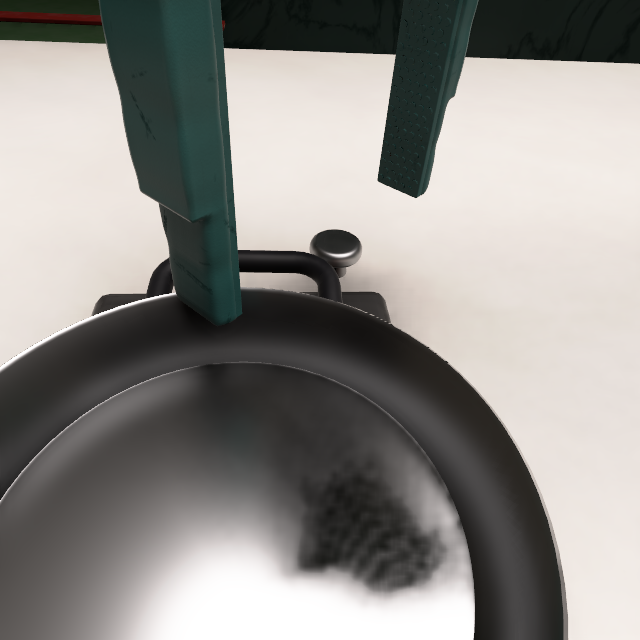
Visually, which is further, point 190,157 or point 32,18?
point 32,18

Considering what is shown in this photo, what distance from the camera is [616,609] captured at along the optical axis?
0.536ft

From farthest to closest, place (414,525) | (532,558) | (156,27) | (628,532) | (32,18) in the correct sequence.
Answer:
1. (32,18)
2. (628,532)
3. (414,525)
4. (532,558)
5. (156,27)

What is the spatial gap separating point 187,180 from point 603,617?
0.607 feet

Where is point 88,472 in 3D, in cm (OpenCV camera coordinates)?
(-7.4, 4.9, 16.0)

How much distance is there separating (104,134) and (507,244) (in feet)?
1.036

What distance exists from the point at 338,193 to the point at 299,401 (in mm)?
203

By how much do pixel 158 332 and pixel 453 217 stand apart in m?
0.224

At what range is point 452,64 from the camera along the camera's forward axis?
0.202 m

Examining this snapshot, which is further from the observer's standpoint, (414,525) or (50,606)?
(414,525)

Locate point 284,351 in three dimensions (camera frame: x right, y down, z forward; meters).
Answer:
(-0.014, 0.012, 0.195)

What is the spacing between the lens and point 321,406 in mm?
184

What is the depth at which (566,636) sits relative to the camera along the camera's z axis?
0.109m

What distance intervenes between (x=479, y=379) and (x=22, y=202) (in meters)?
0.296

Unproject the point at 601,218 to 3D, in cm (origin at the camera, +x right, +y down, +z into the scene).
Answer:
(19.4, -7.0, 34.4)

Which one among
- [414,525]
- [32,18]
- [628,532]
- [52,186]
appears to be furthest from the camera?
[32,18]

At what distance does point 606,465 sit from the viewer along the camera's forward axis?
0.664 ft

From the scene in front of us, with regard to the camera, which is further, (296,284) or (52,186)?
(52,186)

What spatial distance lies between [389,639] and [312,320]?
103 millimetres

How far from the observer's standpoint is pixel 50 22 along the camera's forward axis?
1.086 meters

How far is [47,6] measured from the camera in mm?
1191

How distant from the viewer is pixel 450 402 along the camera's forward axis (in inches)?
6.44

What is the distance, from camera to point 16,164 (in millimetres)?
353
